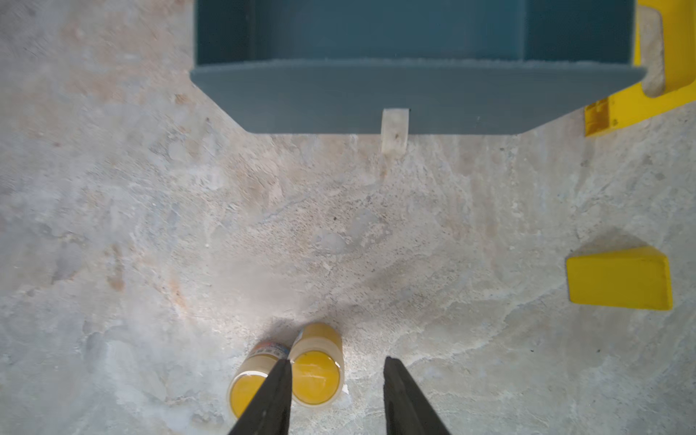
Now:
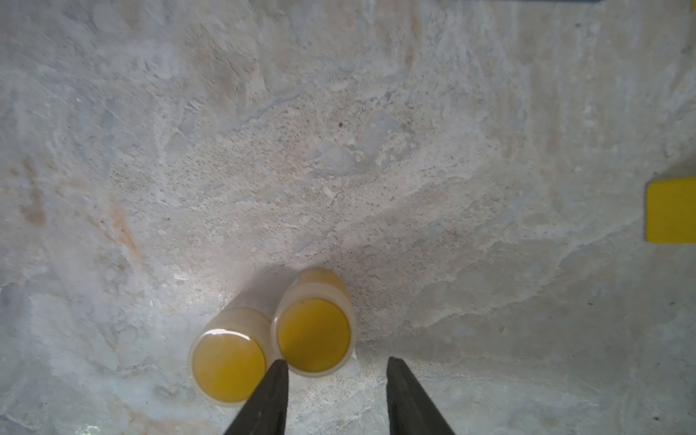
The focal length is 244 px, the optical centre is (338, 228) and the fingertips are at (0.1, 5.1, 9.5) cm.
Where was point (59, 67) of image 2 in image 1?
[143, 183]
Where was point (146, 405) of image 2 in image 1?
[185, 429]
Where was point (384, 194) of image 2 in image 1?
[367, 267]
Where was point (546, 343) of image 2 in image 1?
[499, 383]
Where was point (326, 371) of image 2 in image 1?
[324, 403]
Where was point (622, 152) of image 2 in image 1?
[544, 235]
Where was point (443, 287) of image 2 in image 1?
[414, 337]
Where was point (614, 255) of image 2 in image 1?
[547, 312]
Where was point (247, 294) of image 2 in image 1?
[265, 342]
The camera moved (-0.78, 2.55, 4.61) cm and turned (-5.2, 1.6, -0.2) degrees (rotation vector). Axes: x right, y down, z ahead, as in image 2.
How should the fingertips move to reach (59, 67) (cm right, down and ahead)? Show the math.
In image 1: (143, 183)
Lens distortion: small
Corrected for the turn = (143, 183) rotated by (5.2, -1.6, 0.2) degrees = (127, 158)
Disparity in y = 158 - 67 = 91 px
Pixels from centre = 158 - 228 = -70 px
Depth = (focal length * move down - pixels from centre * move ahead) / disparity = (244 * 2.55 - (-70) * 4.61) / 91 = (622.2 - (-322.7)) / 91 = 944.9 / 91 = 10.4 cm
Right of the camera: about -11.9 cm
Down from the camera: about -6.5 cm
From the fingertips = (right, down, depth) - fingertips = (-11.9, -6.5, 10.4) - (0.1, 5.1, 9.5) = (-12.0, -11.6, 0.9) cm
Is that point where the fingertips would close? no
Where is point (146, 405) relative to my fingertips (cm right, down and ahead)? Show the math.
In image 1: (185, 429)
Lens distortion: small
Corrected for the turn = (185, 429) rotated by (5.2, -1.6, 0.2) degrees = (185, 397)
Disparity in x = 185 - 146 = 39 px
Pixels from centre = 185 - 338 = -153 px
Depth = (focal length * move right - pixels from centre * move ahead) / disparity = (244 * (-0.78) - (-153) * 4.61) / 39 = (-190.32 - (-705.33)) / 39 = 515.01 / 39 = 13.2 cm
Right of the camera: about -10.4 cm
Down from the camera: about 8.9 cm
From the fingertips = (right, down, depth) - fingertips = (-10.4, 8.9, 13.2) - (0.1, 5.1, 9.5) = (-10.5, 3.8, 3.7) cm
Is that point where the fingertips would close? no
